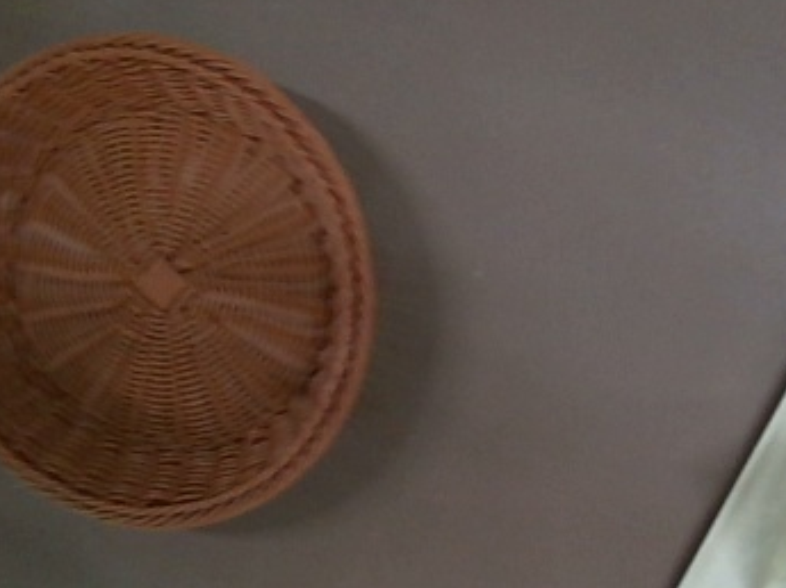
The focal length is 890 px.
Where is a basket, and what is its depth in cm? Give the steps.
Location: (146, 288)
Endpoints: (16, 67), (273, 495)
Apparent size = sqrt((273 - 16)^2 + (495 - 67)^2) = 499 px
True size ≈ 29.0 cm
Distance from the camera = focal length * true size / apparent size = 890 * 29.0 / 499 = 51.7 cm
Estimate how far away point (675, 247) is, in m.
0.530
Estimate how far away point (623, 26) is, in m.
0.514
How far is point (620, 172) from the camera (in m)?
0.527
